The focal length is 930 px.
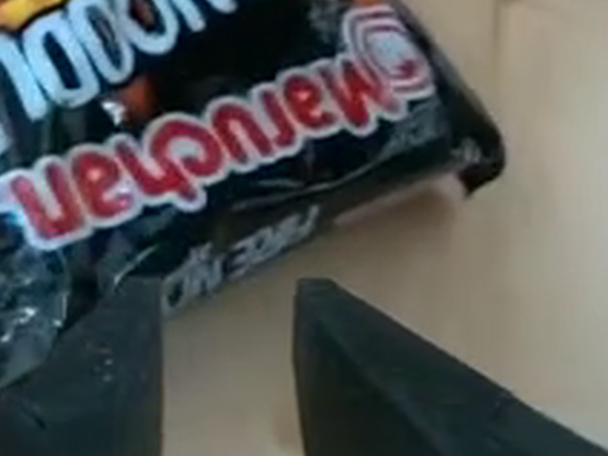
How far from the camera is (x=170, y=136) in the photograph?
6.12 inches

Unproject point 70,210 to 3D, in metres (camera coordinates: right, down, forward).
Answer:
(-0.037, -0.003, 0.142)

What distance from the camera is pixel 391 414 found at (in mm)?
78

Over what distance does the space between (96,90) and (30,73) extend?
11 millimetres

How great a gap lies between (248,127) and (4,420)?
100 millimetres

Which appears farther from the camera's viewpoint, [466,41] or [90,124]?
[466,41]

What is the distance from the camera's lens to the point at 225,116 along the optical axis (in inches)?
6.37

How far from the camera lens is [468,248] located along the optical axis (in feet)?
0.682

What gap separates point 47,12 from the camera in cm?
15.4

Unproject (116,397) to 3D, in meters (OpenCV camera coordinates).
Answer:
(-0.015, 0.014, 0.074)

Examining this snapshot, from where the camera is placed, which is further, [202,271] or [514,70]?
[514,70]

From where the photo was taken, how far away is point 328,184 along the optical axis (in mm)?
168

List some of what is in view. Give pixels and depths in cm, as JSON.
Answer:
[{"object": "dark Fire Noodle Maruchan packet", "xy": [81, 61], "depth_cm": 15.3}]

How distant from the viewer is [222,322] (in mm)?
171

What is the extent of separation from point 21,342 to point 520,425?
84mm

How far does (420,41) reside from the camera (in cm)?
19.4

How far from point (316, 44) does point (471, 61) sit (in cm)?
7.9

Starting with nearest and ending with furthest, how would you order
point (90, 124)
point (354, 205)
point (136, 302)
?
point (136, 302)
point (90, 124)
point (354, 205)
